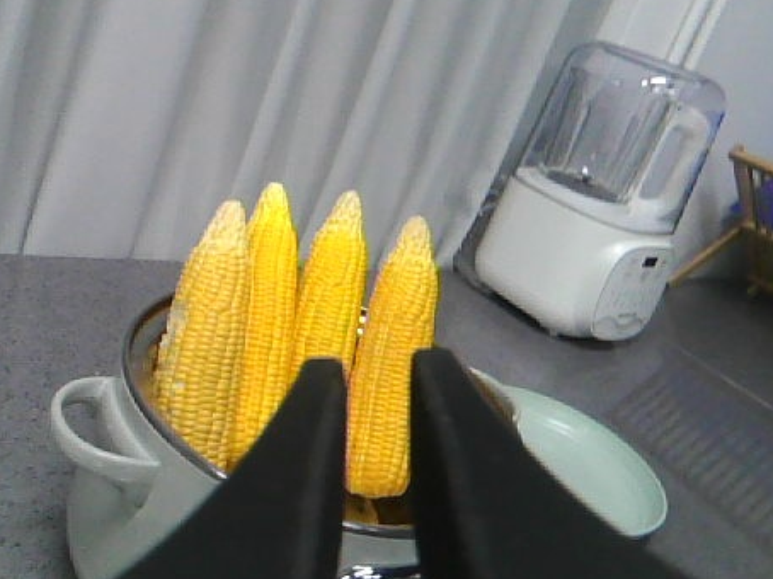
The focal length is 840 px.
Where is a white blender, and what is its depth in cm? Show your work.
Pixel: (576, 242)
Edge pixels: (545, 328), (656, 60)
Size in pixels = √((656 - 545)² + (328 - 60)²) = 290 px
True size ≈ 36.0 cm
Depth = focal length · true size / size in pixels = 840 · 36.0 / 290 = 104.3 cm
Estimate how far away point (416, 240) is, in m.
0.566
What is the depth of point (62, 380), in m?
0.644
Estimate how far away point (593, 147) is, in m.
1.106
